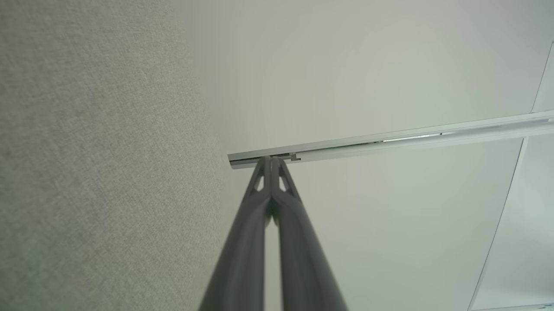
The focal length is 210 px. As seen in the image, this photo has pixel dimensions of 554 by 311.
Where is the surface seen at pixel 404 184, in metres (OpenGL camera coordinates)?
(0.485, -0.138, -0.804)

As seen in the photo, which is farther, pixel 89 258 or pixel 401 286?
pixel 401 286

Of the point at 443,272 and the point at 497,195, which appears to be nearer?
the point at 497,195

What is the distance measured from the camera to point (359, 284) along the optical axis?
106.7 cm

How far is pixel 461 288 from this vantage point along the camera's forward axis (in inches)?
40.69

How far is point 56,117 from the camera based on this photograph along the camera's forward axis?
13.3 centimetres

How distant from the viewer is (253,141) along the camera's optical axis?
0.746 metres

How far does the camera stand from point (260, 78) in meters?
0.654

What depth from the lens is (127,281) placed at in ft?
0.539

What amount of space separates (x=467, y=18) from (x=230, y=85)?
68.8cm

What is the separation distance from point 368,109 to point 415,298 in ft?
3.629

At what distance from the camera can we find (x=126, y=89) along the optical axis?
0.637 ft

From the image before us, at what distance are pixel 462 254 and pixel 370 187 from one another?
59.6 cm

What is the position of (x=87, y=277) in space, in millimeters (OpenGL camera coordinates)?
(-128, -87, -136)

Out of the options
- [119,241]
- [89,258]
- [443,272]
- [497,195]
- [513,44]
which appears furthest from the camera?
[443,272]

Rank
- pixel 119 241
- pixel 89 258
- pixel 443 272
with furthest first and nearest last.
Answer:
pixel 443 272
pixel 119 241
pixel 89 258

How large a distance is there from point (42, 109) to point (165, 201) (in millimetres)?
129

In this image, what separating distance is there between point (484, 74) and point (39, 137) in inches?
36.57

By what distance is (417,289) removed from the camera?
1058 mm

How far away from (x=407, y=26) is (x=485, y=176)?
24.89 inches

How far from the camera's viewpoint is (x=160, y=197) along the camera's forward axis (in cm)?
21.6

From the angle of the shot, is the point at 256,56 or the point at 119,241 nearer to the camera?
the point at 119,241

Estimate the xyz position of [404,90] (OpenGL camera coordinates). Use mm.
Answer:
(388, 176, -643)
